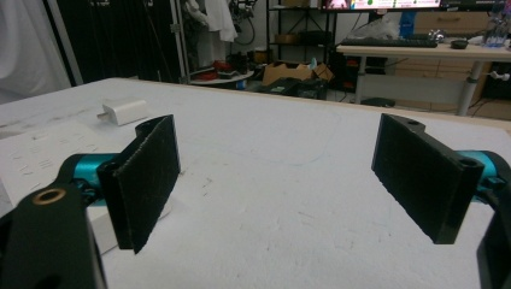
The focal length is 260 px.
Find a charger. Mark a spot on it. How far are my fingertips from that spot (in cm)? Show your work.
Where the fingertips would meet: pixel (276, 159), depth: about 11.2 cm
Charger: pixel (124, 110), depth: about 37.9 cm
Ahead = object depth - fingertip depth = 37.9 - 11.2 = 26.7 cm
Right of the fingertips: about -19.9 cm
Down from the fingertips: about -5.6 cm
Straight-line distance = sqrt(ahead^2 + right^2 + down^2) = sqrt(26.7^2 + (-19.9)^2 + (-5.6)^2) = 33.8 cm
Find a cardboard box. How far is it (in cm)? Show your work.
Location: (277, 69)
Opposite edges: (263, 73), (330, 70)
Apparent span = sqrt((330 - 263)^2 + (73 - 70)^2) = 67 px
Actual span: about 67.7 cm
Depth = focal length * actual span / apparent span = 260 * 67.7 / 67 = 262.7 cm
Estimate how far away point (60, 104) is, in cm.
48.7
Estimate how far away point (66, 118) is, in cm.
41.6
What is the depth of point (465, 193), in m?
0.071
